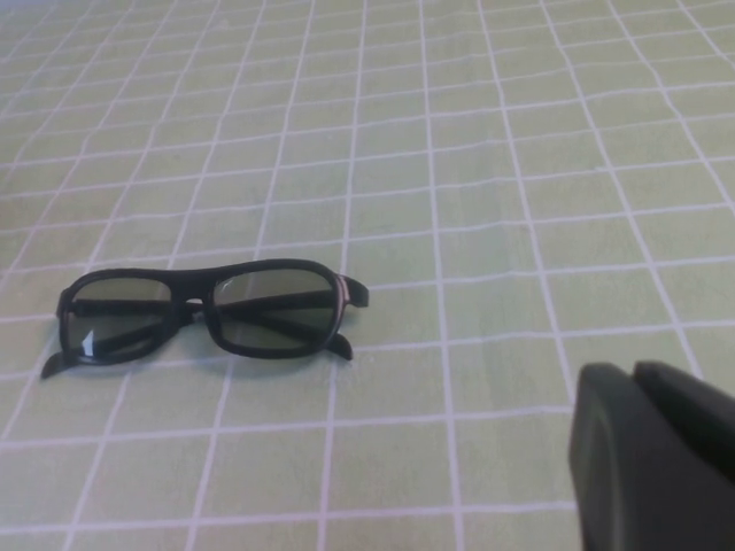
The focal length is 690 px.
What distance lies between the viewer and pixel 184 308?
356 millimetres

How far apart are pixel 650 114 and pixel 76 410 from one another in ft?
1.218

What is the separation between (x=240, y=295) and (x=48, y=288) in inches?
4.86

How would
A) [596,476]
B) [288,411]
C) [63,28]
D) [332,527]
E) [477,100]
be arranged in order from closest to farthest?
[596,476]
[332,527]
[288,411]
[477,100]
[63,28]

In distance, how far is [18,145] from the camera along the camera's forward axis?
545 millimetres

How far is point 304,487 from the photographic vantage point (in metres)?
0.270

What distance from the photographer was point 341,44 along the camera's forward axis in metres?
0.605

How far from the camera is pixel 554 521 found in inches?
9.64

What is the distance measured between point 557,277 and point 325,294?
11.3 centimetres

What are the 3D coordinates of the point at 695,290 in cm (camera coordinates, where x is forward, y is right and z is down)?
(31.9, 15.0, 0.0)

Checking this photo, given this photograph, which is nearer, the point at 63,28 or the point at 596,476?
the point at 596,476

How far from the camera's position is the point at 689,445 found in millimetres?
88

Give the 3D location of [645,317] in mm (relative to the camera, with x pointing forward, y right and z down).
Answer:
(311, 124, 12)

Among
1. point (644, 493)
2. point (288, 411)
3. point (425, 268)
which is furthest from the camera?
point (425, 268)

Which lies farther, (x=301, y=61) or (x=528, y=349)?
(x=301, y=61)

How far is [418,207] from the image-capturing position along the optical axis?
1.318 feet

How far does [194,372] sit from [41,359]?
8.5 centimetres

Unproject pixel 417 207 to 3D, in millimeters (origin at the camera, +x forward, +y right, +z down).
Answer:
(402, 30, -48)

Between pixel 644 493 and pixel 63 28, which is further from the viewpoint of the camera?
pixel 63 28

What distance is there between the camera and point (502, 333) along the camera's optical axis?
316 mm

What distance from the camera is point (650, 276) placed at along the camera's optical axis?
330 millimetres

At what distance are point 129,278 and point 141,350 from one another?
0.045m

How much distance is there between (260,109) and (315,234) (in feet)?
0.591
